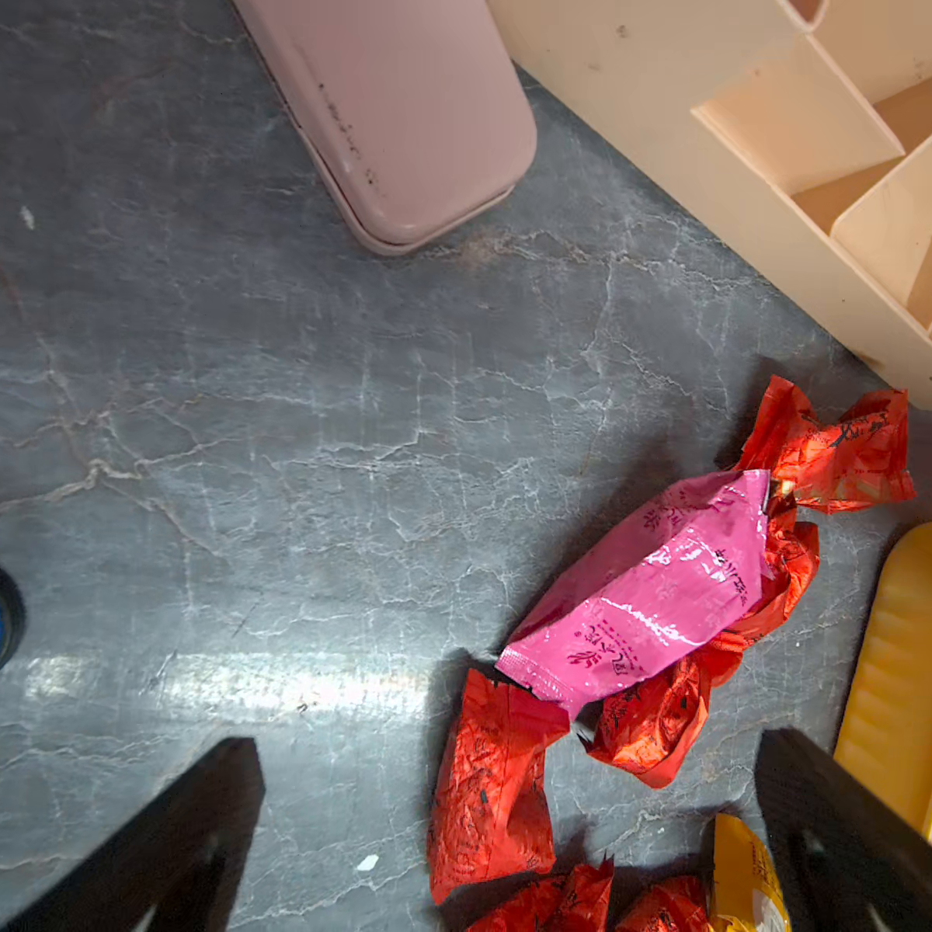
In which direction and by how much should the end effector translate sideways to align with the red tea bag located at (492, 823)? Answer in m. -> left by 0.007
Along the gripper's pointing direction, how far is the fingertip plane from the red tea bag located at (492, 823)? Answer in m. Digits only. -> 0.060
The pink tea bag located at (673, 574) within 0.074 m of the fingers' ends? -> no
Up or down in the image to point at the red tea bag located at (492, 823)? -> down
